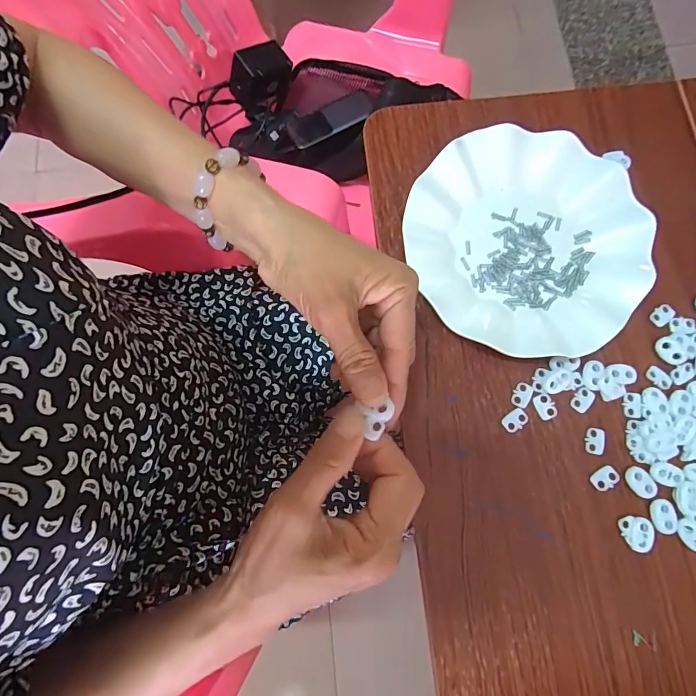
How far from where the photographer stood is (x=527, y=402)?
310 millimetres

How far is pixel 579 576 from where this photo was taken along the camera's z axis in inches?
11.18

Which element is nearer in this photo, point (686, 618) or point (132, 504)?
point (132, 504)

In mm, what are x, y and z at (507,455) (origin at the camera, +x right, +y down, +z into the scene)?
(117, 79, 302)

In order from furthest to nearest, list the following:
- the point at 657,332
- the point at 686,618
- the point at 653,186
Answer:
the point at 653,186
the point at 657,332
the point at 686,618

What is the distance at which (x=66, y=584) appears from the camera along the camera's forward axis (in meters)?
0.195

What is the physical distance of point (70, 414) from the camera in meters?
0.191

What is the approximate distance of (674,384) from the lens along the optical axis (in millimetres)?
312

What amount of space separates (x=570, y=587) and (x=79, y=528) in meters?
0.302

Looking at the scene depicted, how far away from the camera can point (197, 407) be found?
0.335 m

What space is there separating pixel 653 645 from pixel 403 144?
16.32 inches

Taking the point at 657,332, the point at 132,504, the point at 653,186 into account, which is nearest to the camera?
the point at 132,504

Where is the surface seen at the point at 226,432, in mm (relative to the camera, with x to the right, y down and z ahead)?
(-111, 77, 375)

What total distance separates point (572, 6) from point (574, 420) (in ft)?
4.226

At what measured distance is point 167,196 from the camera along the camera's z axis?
0.264 meters

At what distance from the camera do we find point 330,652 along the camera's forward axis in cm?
73.6

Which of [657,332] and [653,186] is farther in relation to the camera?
[653,186]

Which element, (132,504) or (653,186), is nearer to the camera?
(132,504)

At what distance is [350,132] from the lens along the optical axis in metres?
0.582

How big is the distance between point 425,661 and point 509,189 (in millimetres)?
772

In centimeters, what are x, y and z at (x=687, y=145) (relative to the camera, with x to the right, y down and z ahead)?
(30.1, -17.9, 36.5)

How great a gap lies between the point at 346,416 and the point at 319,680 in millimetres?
766

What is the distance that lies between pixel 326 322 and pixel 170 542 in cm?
22.7
